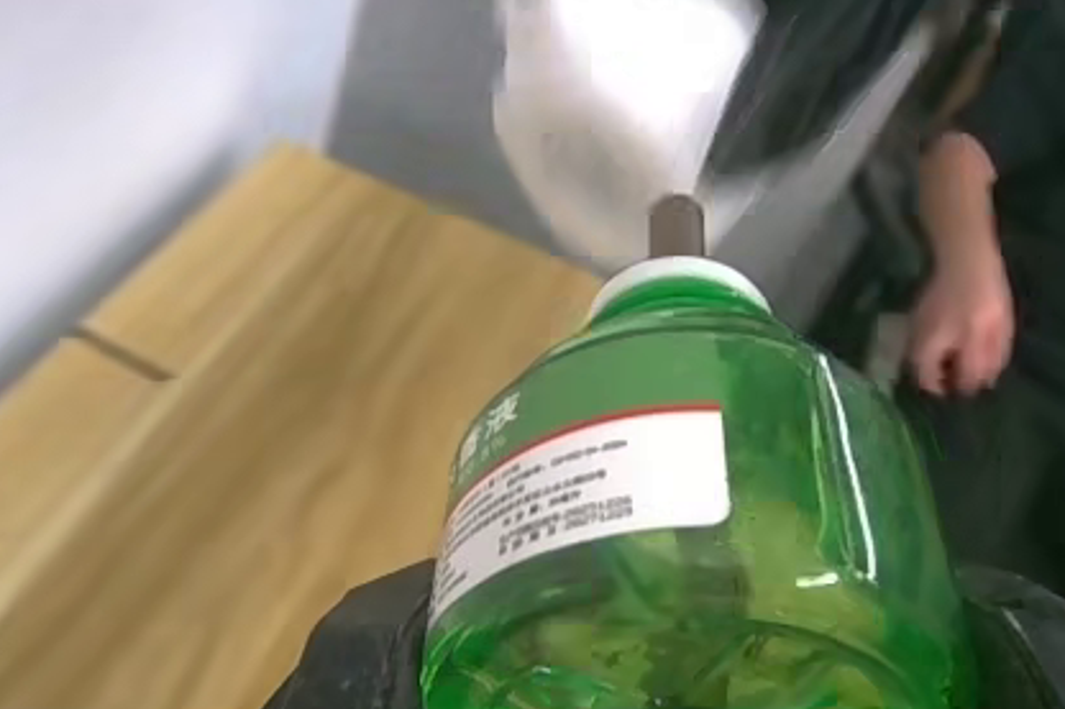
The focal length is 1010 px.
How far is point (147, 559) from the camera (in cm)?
35.8
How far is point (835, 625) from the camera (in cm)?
6.7
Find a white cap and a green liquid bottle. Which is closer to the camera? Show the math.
White cap: at (656, 270), depth ≈ 10.1 cm
Green liquid bottle: at (697, 641), depth ≈ 6.8 cm
Compare the depths: 6.8 < 10.1
Closer to the camera: green liquid bottle
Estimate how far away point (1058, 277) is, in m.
0.921
